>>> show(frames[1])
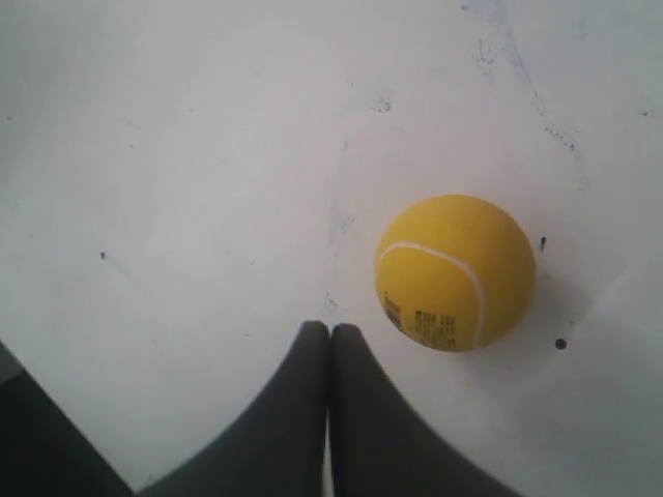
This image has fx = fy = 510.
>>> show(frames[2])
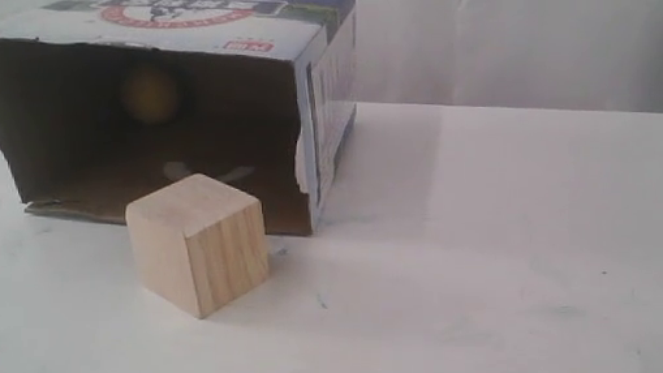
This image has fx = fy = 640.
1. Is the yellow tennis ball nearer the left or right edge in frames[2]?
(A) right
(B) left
B
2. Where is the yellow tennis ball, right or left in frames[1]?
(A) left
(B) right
B
